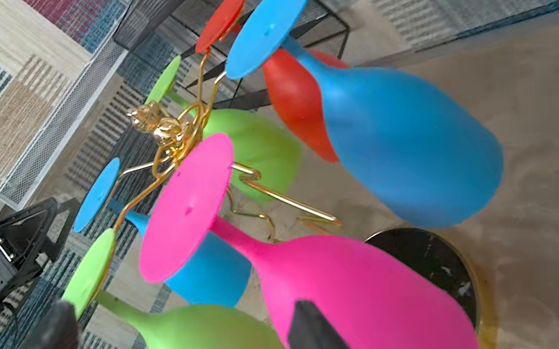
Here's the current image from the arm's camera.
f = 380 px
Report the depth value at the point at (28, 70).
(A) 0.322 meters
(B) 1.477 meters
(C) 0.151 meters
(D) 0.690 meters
(D) 0.690 meters

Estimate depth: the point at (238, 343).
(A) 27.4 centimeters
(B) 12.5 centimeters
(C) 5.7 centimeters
(A) 27.4 centimeters

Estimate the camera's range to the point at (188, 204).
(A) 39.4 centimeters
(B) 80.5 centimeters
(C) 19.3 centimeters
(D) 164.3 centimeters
(C) 19.3 centimeters

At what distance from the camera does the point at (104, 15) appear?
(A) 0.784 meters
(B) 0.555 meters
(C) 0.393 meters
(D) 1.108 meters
(A) 0.784 meters

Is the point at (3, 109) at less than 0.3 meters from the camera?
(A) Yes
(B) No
(B) No

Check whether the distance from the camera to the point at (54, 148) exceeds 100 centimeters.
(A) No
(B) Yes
(A) No

